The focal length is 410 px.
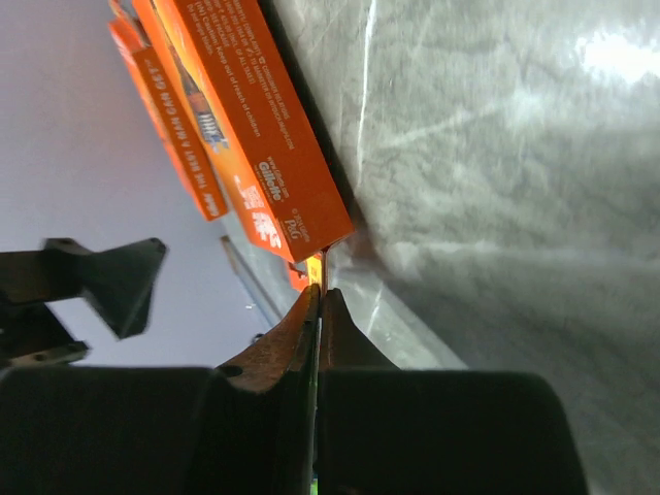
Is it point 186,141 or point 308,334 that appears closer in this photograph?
point 308,334

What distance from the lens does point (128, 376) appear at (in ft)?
0.109

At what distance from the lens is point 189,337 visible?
0.671 m

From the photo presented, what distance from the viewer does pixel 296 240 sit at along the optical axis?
0.133 meters

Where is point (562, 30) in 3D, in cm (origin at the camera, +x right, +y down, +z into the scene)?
(3.0, -2.9, 5.4)

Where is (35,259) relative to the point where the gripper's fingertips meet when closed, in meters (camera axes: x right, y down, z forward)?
(-0.211, -0.008, 0.139)

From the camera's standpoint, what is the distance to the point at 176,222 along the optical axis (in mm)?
547

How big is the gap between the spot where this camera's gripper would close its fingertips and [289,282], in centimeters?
17.4

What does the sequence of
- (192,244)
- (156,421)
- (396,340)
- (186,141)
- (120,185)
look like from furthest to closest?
1. (192,244)
2. (120,185)
3. (186,141)
4. (396,340)
5. (156,421)

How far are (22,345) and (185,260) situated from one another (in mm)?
344

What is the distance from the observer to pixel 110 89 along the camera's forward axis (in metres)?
0.420

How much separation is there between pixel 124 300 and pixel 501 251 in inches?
9.83

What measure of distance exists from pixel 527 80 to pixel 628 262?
3.2 centimetres

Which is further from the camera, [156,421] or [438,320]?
[438,320]

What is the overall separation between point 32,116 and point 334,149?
16.22 inches

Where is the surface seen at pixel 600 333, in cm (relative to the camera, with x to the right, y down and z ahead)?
(4.8, 1.6, 7.3)

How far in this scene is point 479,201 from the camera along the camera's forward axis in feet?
0.277

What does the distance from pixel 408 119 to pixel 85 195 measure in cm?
48.2

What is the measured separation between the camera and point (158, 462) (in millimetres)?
29

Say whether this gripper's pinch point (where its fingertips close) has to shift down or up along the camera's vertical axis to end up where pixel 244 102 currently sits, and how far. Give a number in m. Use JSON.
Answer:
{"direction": "up", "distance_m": 0.062}

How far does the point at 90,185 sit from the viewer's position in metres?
0.460

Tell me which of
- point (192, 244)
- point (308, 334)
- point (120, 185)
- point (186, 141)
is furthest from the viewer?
point (192, 244)

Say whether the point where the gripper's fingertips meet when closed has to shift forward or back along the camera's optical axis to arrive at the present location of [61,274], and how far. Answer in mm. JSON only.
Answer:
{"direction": "forward", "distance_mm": 140}

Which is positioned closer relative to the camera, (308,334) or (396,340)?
(308,334)

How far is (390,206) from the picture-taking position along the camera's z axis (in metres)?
0.119

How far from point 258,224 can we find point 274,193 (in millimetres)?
34

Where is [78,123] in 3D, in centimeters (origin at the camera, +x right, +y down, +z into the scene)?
(-27.2, -12.8, 42.2)
